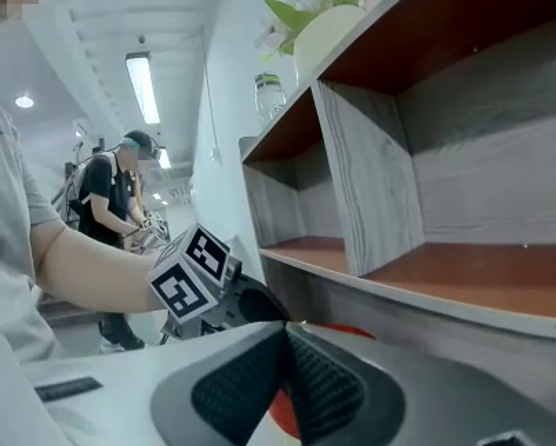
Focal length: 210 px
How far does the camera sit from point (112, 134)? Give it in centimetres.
244.1
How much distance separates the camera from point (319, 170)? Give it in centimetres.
42.0
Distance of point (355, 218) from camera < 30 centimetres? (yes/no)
yes
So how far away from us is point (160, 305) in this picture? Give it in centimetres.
23.6
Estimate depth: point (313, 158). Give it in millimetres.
430
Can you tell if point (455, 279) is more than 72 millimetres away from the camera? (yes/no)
yes
